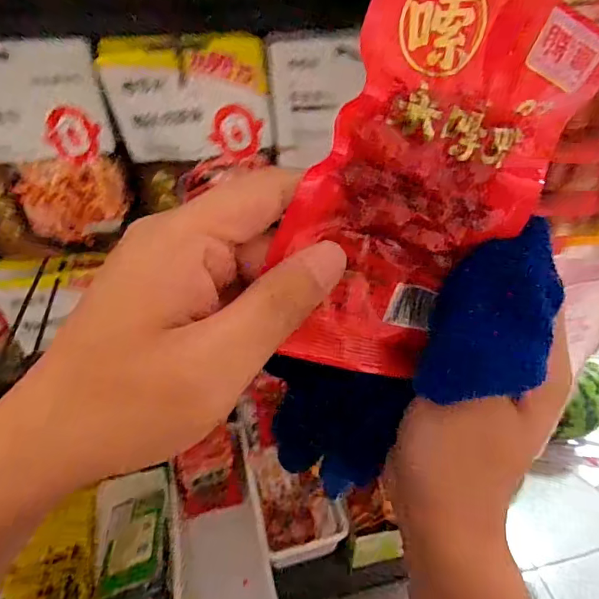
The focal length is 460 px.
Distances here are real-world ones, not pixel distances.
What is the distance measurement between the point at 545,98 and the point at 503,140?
19 millimetres

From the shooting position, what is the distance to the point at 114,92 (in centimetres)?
50.1

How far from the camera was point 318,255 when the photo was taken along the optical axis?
0.15 m

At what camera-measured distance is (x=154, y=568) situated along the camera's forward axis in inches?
25.25

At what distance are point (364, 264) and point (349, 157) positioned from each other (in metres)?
0.04

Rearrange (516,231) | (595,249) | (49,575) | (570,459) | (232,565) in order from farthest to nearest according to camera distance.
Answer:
1. (570,459)
2. (232,565)
3. (49,575)
4. (595,249)
5. (516,231)

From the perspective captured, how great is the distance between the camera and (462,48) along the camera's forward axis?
13.1 cm

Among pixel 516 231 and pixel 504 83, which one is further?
pixel 516 231

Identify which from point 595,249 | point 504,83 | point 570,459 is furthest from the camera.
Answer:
point 570,459

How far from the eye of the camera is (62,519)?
62.9 centimetres

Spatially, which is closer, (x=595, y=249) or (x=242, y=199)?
(x=242, y=199)

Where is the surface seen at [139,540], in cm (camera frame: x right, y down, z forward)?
(-21.6, 32.4, 66.6)

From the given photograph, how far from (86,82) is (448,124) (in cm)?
49.7

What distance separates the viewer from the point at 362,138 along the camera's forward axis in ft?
0.45

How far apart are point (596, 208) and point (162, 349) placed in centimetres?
48.6

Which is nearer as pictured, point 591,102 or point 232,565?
point 591,102

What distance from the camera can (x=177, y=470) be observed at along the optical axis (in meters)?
0.73

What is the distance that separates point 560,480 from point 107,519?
0.87 metres

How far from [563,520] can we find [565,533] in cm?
2.9

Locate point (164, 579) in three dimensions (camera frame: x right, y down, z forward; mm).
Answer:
(-174, 359, 638)

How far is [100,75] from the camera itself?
1.609 feet

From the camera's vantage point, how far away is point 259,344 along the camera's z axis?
0.15m

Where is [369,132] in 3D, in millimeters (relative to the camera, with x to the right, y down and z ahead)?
(21, -51, 135)
